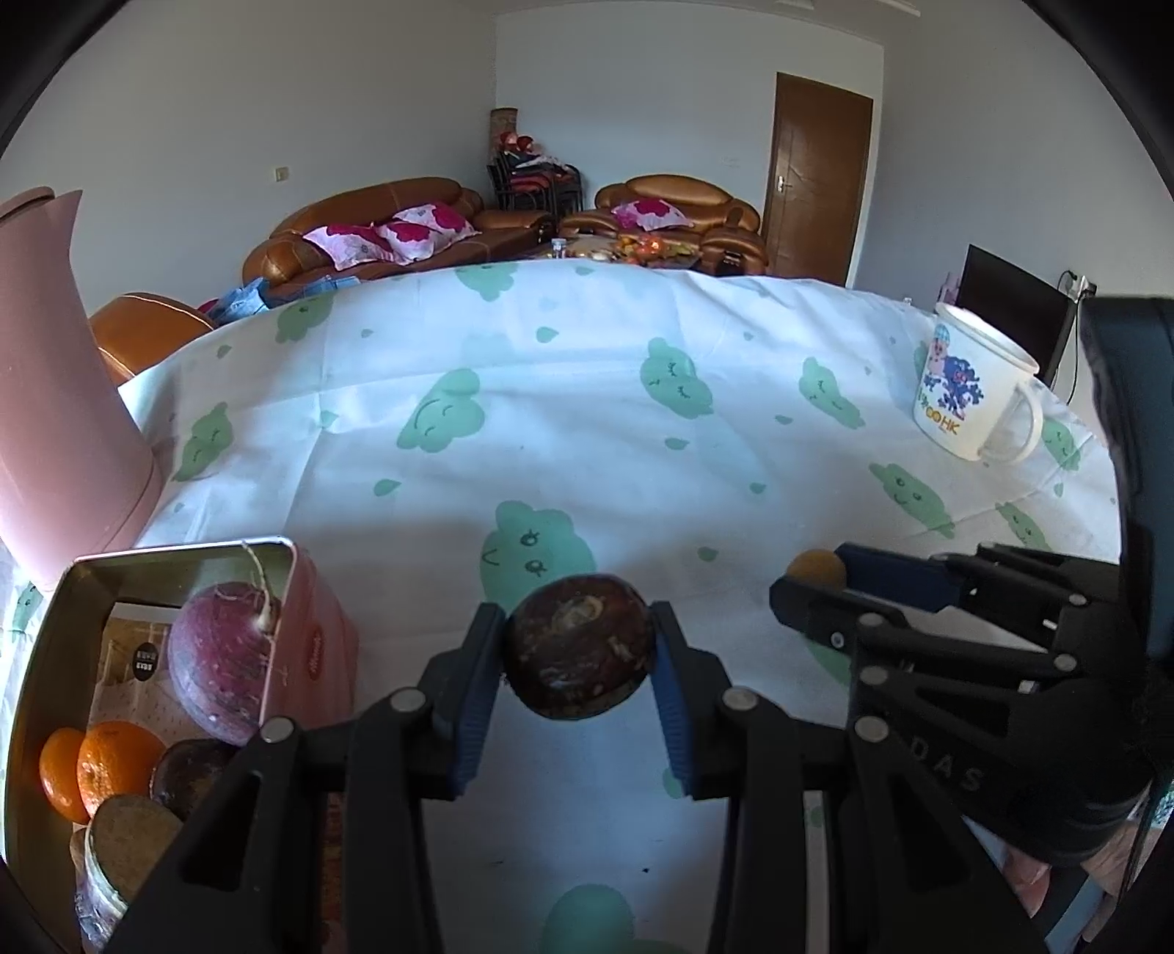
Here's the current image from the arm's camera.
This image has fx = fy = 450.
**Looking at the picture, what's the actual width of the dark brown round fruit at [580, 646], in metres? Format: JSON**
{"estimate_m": 0.037}

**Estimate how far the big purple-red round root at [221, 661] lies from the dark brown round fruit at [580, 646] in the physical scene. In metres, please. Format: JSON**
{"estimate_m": 0.095}

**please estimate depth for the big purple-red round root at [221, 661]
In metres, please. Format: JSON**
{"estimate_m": 0.084}

